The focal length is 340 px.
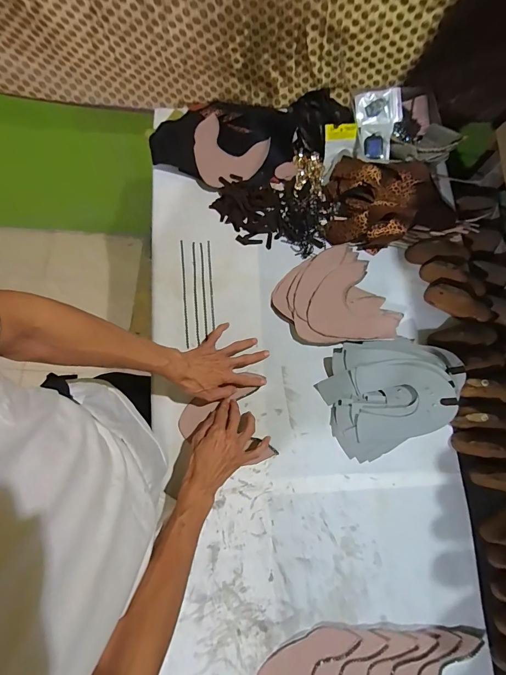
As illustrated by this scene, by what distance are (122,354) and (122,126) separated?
89.2 cm

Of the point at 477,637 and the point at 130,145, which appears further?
the point at 130,145

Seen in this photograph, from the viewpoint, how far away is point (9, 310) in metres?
0.329

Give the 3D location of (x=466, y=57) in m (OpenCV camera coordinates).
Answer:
(0.494, -0.649, 0.781)

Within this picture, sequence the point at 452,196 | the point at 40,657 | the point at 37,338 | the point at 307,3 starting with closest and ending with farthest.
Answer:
the point at 40,657 < the point at 37,338 < the point at 307,3 < the point at 452,196

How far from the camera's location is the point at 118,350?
0.435m

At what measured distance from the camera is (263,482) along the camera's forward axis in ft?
2.024

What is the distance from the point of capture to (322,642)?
0.562 meters

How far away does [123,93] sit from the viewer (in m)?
0.893

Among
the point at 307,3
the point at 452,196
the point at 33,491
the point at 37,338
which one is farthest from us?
the point at 452,196

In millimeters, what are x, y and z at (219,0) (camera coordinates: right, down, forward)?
(-68, -689, 689)

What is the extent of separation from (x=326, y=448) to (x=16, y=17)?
1125mm

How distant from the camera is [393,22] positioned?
0.715 metres

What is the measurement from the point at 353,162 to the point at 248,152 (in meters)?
0.236

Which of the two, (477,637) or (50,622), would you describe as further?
(477,637)

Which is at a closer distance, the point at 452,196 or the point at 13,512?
the point at 13,512

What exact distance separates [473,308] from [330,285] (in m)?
0.291

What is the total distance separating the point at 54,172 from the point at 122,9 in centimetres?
69.0

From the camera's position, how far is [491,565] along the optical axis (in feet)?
1.947

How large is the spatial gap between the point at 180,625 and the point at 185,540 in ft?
0.781

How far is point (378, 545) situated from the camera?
1.985 feet

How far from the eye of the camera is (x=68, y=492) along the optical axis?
0.951 ft

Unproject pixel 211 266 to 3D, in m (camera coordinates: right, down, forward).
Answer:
(-0.088, -0.150, 0.714)
